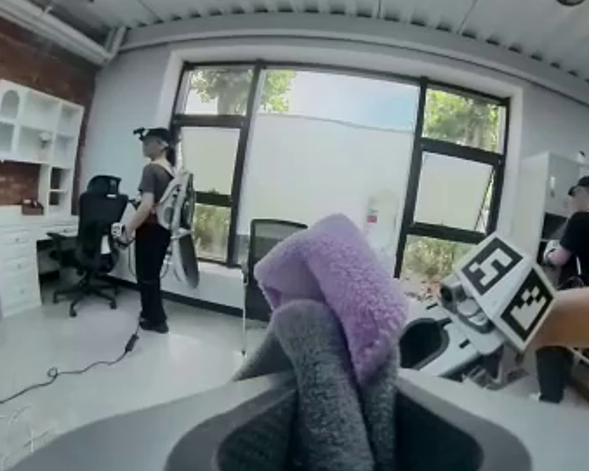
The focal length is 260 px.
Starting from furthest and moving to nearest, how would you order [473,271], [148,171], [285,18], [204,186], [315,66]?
1. [204,186]
2. [315,66]
3. [285,18]
4. [148,171]
5. [473,271]

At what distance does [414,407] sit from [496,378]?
199 millimetres

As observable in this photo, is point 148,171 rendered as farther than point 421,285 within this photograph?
No

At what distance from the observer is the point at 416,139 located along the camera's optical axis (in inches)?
91.02

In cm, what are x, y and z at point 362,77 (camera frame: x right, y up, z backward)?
(64.9, 164.2, -239.1)

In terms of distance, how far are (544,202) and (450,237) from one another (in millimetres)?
996

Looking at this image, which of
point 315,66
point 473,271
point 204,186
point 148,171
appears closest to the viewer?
point 473,271

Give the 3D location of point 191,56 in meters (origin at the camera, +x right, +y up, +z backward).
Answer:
(-1.204, 1.979, -2.580)

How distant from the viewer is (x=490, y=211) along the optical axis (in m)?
2.197

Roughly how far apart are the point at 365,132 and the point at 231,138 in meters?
1.409

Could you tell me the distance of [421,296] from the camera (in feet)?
7.593

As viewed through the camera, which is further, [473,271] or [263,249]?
[263,249]

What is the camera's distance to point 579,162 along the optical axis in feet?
4.389

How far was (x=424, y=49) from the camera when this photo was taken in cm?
189.5

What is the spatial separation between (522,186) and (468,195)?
0.581 meters

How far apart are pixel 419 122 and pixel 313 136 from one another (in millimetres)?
1081

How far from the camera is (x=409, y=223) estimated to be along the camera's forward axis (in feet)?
7.933

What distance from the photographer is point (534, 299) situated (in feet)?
0.525

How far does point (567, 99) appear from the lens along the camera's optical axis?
165.7cm

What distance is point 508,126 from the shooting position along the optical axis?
2.027 meters

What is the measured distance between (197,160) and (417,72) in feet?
8.237

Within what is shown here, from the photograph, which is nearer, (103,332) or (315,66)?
(103,332)

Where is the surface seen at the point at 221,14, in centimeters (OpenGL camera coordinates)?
(-81.7, 221.1, -220.2)
